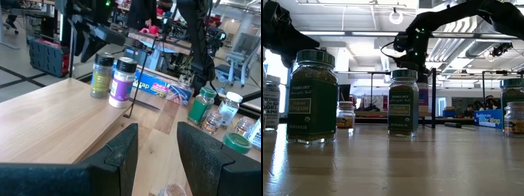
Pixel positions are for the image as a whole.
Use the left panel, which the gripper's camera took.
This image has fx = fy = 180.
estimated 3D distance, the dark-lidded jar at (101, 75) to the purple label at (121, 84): 6.5 centimeters
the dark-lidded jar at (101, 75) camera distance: 42.2 centimeters
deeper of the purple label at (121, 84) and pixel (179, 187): the purple label at (121, 84)
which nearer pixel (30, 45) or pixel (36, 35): pixel (30, 45)
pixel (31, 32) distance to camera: 320.8 centimeters
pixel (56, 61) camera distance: 225.0 centimeters
